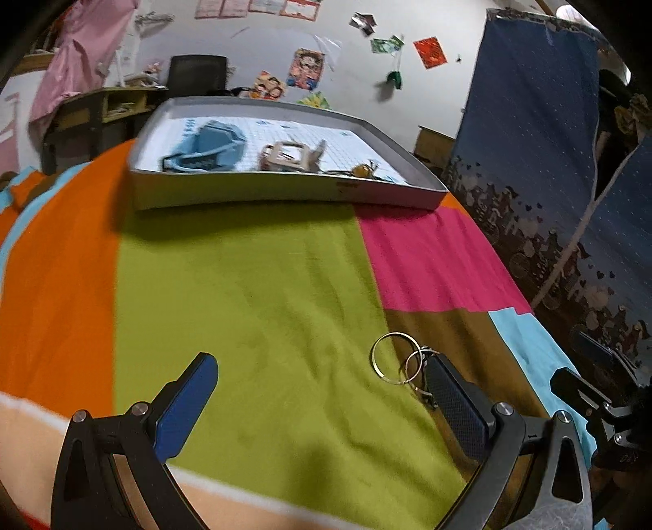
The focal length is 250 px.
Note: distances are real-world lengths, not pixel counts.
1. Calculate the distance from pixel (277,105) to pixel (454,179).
Approximately 1020mm.
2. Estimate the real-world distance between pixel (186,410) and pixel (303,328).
roughly 120mm
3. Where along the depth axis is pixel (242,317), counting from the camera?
Around 175mm.
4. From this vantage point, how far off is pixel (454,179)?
Around 1021mm.
